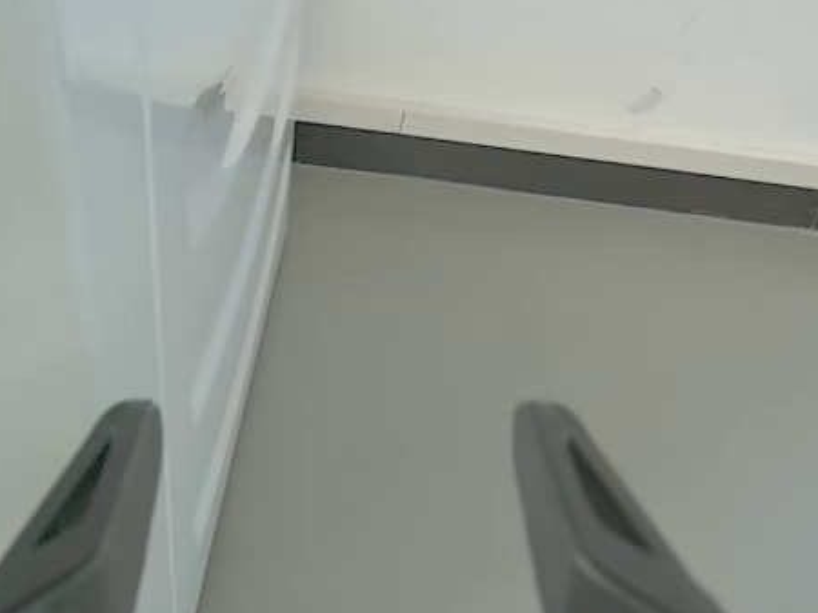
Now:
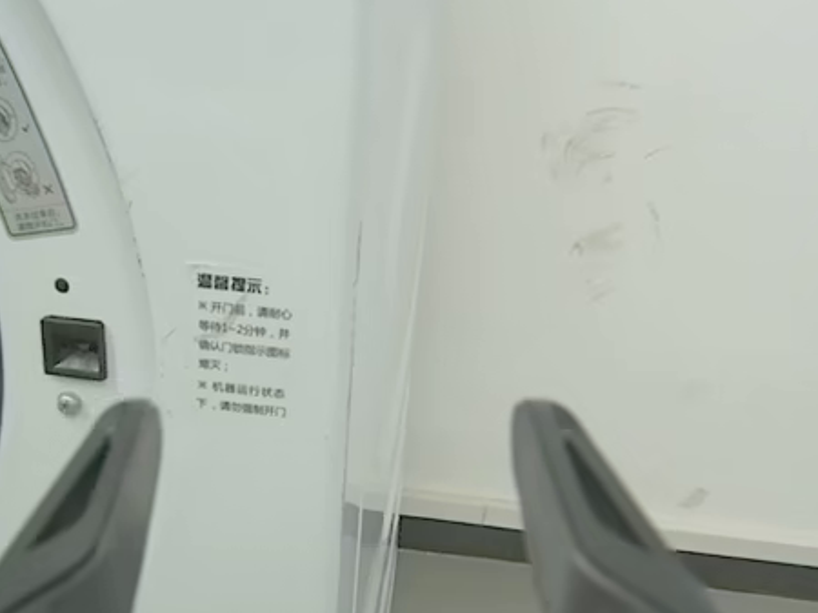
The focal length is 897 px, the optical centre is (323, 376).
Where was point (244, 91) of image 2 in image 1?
out of view
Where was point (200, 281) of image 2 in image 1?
out of view
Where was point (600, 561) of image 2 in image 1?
on the gripper
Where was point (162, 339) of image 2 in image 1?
out of view
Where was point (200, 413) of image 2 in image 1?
out of view
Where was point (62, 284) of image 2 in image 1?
out of view
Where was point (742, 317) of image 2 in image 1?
out of view
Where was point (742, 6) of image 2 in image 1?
out of view
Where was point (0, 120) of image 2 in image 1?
out of view
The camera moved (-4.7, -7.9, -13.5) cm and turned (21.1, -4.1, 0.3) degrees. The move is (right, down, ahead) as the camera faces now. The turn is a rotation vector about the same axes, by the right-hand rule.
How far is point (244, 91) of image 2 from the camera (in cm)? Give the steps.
In image 1: out of view, so can't triangulate
Estimated depth ≈ 25.1 cm
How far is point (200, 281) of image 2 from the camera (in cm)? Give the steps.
In image 1: out of view, so can't triangulate
Estimated depth ≈ 27.6 cm
